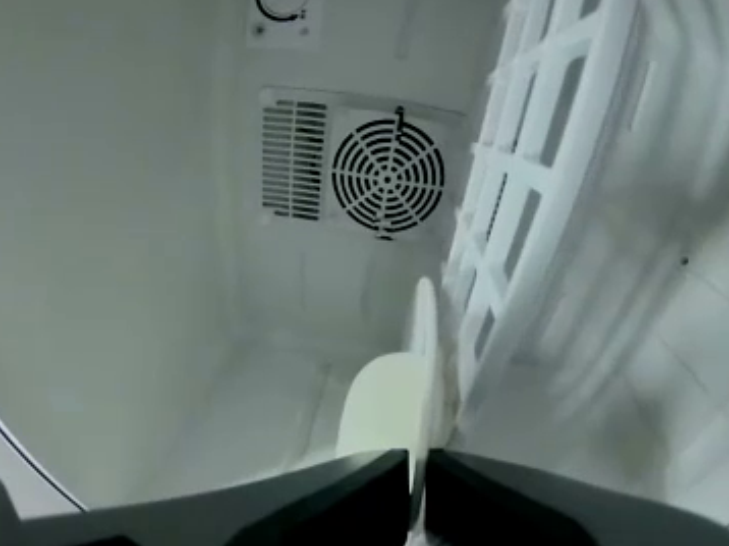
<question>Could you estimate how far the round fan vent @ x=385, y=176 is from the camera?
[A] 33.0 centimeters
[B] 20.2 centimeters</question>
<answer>[B]</answer>
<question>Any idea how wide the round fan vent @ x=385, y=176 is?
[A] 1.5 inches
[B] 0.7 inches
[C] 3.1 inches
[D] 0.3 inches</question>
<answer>[C]</answer>
